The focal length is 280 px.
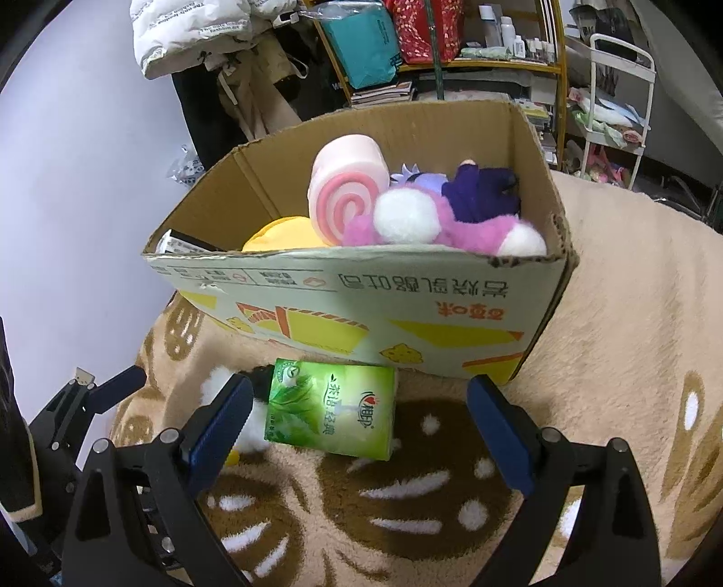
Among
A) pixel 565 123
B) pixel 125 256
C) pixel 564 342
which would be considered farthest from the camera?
pixel 125 256

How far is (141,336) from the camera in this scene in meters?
0.855

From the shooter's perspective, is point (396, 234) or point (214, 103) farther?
point (214, 103)

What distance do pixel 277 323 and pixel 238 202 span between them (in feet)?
0.487

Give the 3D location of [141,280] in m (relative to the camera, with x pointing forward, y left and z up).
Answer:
(0.821, 0.831, 0.075)

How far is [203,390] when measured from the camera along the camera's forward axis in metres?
0.219

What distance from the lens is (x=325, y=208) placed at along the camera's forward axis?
176 millimetres

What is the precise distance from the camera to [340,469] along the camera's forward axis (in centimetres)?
15.3

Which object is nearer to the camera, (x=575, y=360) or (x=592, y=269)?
(x=575, y=360)

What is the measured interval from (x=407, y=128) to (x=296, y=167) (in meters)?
0.107

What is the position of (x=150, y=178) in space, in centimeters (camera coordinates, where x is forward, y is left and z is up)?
(72.8, 76.3, 44.1)

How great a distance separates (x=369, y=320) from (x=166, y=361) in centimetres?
29.1

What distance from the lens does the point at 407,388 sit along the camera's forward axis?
0.549ft

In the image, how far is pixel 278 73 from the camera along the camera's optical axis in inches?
25.27

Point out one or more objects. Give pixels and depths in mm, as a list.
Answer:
- green tissue pack (331,408): 143 mm
- cardboard box (406,311): 104 mm
- pink roll cushion (348,190): 167 mm
- yellow cushion (284,232): 212 mm

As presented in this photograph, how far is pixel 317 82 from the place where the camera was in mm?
752

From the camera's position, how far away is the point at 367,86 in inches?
26.28
